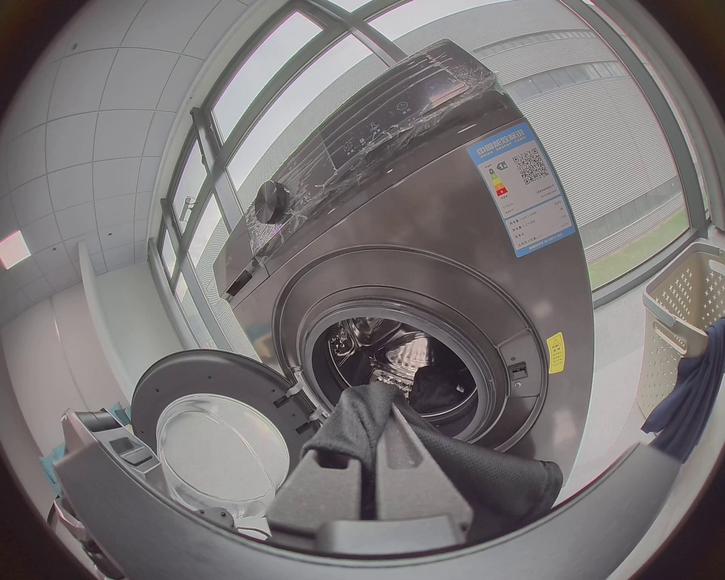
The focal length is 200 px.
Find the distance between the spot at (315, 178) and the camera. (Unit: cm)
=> The depth is 20 centimetres.
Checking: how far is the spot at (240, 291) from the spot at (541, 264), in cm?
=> 47 centimetres
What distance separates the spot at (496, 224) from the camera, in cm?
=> Close to 15 centimetres.
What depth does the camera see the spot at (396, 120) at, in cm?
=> Roughly 15 centimetres.
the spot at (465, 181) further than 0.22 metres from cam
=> no
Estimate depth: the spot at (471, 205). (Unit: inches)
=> Looks like 6 inches.
